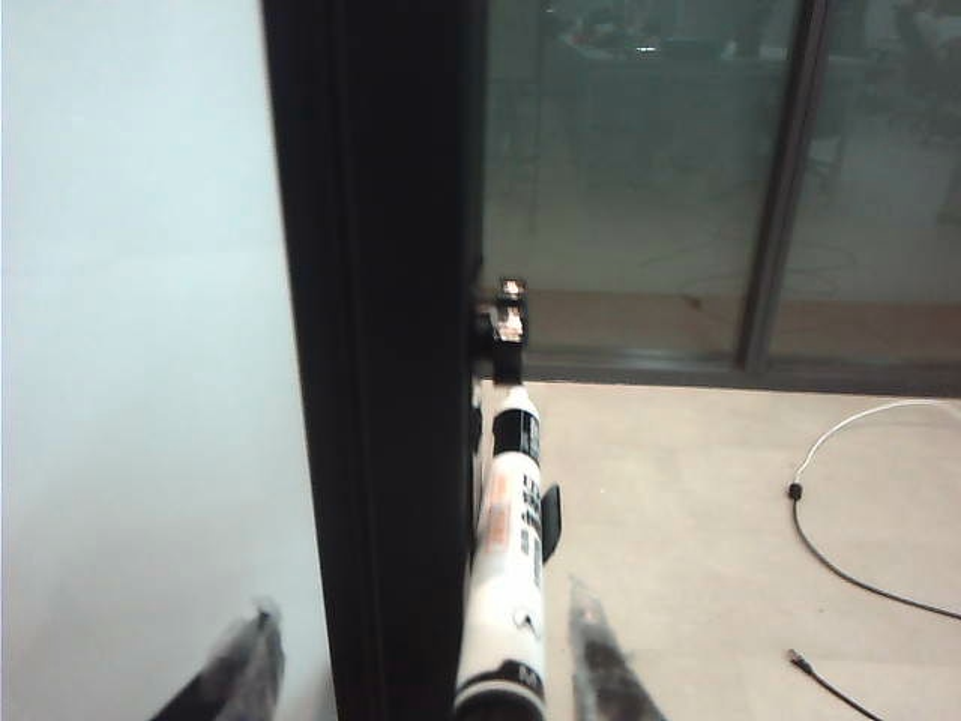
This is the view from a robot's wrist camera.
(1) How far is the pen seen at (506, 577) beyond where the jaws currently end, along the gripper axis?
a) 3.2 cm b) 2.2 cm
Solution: a
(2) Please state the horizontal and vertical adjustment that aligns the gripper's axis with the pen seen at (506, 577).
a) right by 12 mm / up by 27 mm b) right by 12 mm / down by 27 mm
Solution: b
